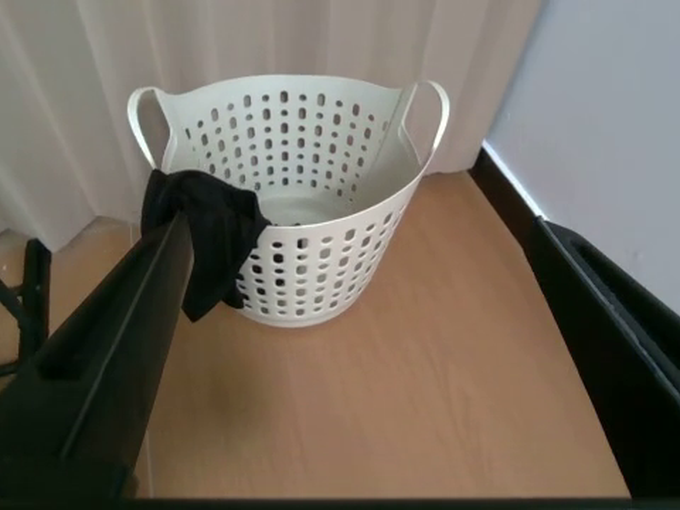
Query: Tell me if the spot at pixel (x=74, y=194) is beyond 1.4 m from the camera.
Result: No
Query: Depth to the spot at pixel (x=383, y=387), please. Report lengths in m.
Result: 0.826 m
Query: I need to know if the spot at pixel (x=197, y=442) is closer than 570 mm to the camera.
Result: No
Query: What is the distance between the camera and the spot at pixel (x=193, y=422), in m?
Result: 0.762 m
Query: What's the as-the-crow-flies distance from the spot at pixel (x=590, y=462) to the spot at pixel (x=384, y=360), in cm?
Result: 37.2 cm
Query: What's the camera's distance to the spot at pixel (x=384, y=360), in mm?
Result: 859 mm
